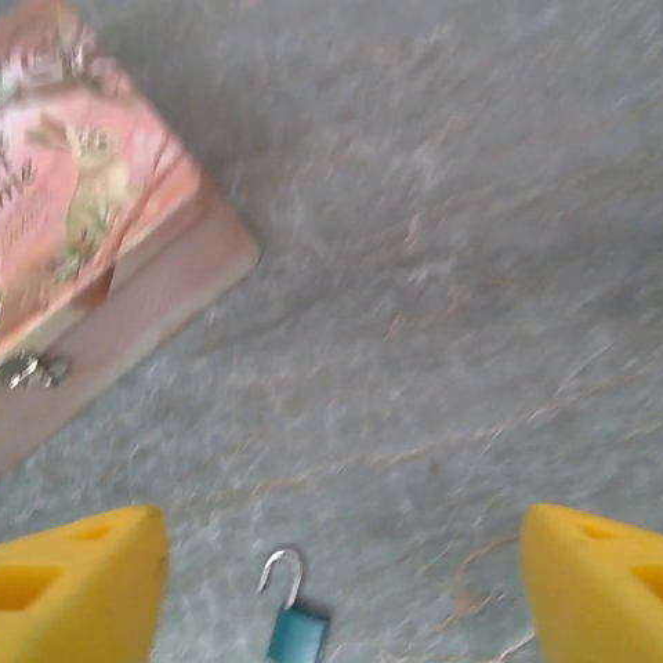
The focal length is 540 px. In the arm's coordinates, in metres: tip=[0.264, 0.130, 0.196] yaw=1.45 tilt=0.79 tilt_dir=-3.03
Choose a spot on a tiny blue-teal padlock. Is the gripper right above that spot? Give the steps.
Tiny blue-teal padlock: at (299, 638)
Spot straight below the gripper: (431, 511)
Offset right in the picture: about -0.066 m
Offset up in the picture: about -0.057 m
Picture right, in the arm's axes = (cos(yaw), sin(yaw)) = (cos(1.45), sin(1.45)) = (0.121, 0.993)
Picture up, in the arm's axes = (-sin(yaw), cos(yaw)) = (-0.993, 0.121)
Move = offset right * picture right + offset up * picture up = -0.066 * (0.121, 0.993) + (-0.057) * (-0.993, 0.121) = (0.049, -0.072) m
New position = tip + move = (0.264, 0.130) + (0.049, -0.072) = (0.313, 0.058) m
Length of the move = sqrt(0.049^2 + (-0.072)^2) = 0.087 m
Lined up (within 0.02 m)? 0.087 >= 0.02, so no
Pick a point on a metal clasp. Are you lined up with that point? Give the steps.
Metal clasp: at (25, 369)
Spot straight below the gripper: (431, 511)
Offset right in the picture: about -0.176 m
Offset up in the picture: about 0.063 m
Picture right, in the arm's axes = (cos(yaw), sin(yaw)) = (cos(1.45), sin(1.45)) = (0.121, 0.993)
Picture up, in the arm's axes = (-sin(yaw), cos(yaw)) = (-0.993, 0.121)
Move = offset right * picture right + offset up * picture up = -0.176 * (0.121, 0.993) + 0.063 * (-0.993, 0.121) = (-0.084, -0.167) m
New position = tip + move = (0.264, 0.130) + (-0.084, -0.167) = (0.180, -0.037) m
Length of the move = sqrt((-0.084)^2 + (-0.167)^2) = 0.187 m
Lined up (within 0.02 m)? 0.187 >= 0.02, so no
